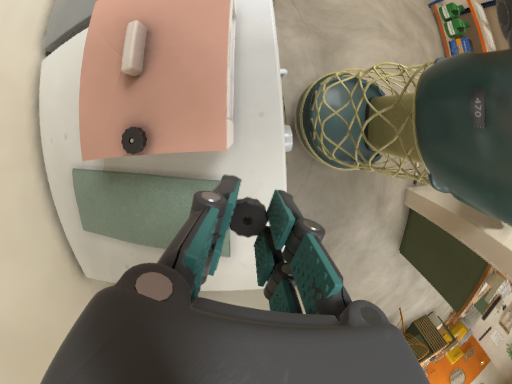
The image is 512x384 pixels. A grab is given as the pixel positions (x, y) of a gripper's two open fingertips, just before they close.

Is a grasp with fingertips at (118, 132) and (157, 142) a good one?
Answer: Yes

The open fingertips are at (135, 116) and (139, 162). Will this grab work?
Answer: Yes

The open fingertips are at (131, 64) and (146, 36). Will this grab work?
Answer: No

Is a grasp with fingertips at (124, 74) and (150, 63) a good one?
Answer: Yes

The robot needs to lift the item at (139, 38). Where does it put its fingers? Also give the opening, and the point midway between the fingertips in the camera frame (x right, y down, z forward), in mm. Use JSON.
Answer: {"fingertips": [[117, 58], [161, 46]], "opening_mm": 56, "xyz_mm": [-123, -147, 141]}

